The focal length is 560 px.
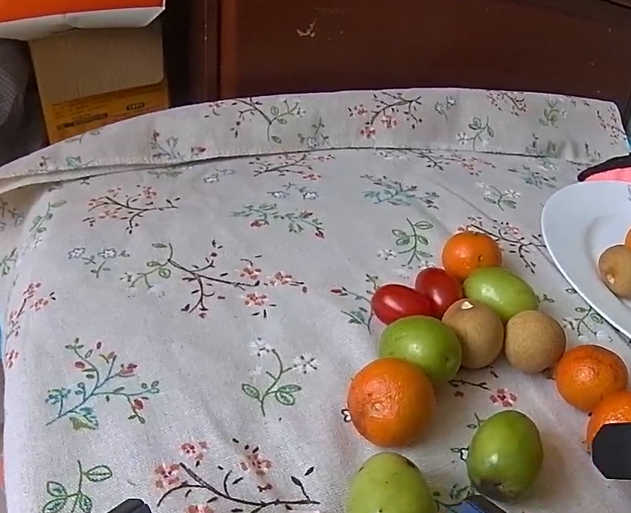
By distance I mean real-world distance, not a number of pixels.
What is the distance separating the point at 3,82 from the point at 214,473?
0.439 metres

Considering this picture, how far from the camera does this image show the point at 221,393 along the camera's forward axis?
0.698ft

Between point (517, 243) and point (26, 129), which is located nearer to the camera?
point (517, 243)

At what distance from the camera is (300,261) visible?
11.40 inches

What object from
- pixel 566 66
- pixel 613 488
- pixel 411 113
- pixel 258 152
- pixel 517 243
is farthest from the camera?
pixel 566 66

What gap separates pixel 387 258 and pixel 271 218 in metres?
0.069

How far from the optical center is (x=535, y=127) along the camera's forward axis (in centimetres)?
46.4

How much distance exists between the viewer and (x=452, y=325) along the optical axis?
0.227 metres

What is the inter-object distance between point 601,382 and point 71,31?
0.501 m

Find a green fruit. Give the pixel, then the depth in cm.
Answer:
(390,508), 15.3 cm

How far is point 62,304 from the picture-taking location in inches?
9.92

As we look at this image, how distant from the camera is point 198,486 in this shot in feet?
0.583

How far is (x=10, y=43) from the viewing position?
44.3cm

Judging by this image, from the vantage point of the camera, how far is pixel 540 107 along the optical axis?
476mm

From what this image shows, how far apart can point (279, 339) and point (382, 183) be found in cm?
16.4

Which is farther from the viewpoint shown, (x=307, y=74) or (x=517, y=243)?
(x=307, y=74)

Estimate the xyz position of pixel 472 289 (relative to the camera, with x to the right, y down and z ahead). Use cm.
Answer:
(7.2, 1.4, 25.2)

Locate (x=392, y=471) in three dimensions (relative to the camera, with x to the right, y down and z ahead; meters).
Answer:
(0.024, 0.065, 0.162)
